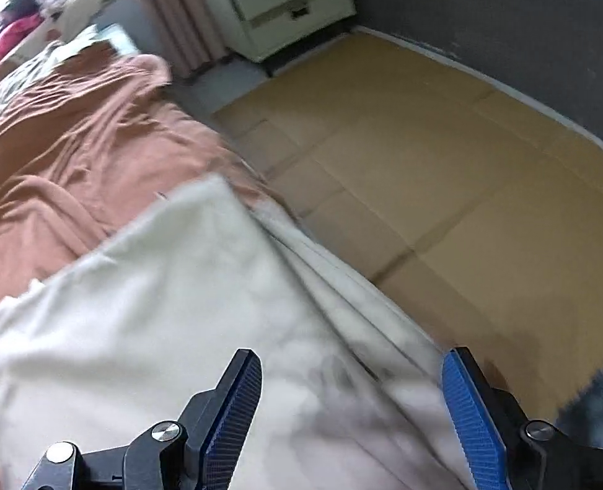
estimated 3D distance, the surface at [344, 267] to the surface at [319, 358]:
5.2 centimetres
foreground pick, the surface at [319, 358] vs the surface at [393, 126]:
the surface at [319, 358]
camera-to-surface at [418, 297] distance:
66.7 centimetres
the surface at [207, 334] depth estimate:
21.5 centimetres
range to the surface at [274, 83]:
126.2 centimetres
the surface at [129, 46] depth (from camera):
85.1 centimetres
